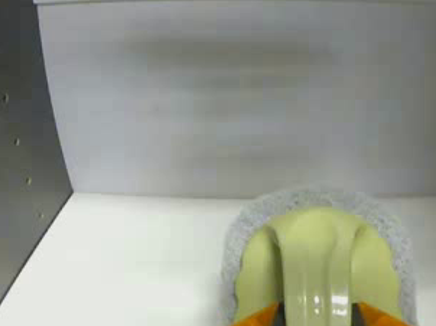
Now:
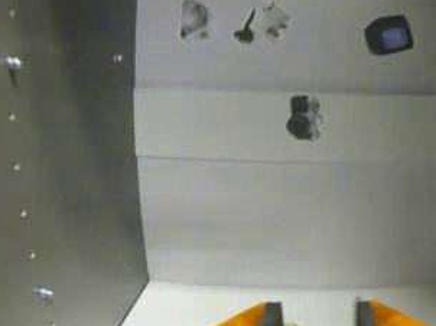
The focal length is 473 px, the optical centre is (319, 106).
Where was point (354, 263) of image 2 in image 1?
[366, 157]
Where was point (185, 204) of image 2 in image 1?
[113, 70]
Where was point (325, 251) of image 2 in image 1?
[324, 138]
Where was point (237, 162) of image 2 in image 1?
[184, 6]
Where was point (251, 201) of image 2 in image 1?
[208, 67]
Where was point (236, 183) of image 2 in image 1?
[183, 41]
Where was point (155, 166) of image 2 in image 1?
[64, 23]
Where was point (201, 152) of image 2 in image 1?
out of view
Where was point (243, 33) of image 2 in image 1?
out of view
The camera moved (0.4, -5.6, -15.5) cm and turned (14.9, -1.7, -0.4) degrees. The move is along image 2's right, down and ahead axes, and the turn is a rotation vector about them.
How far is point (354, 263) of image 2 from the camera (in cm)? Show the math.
Match in image 1: (366, 157)
Lens distortion: too large to triangulate
Depth: about 45.1 cm
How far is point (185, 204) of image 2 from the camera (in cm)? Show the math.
Match in image 1: (113, 70)
Lens distortion: too large to triangulate
Depth: about 43.5 cm
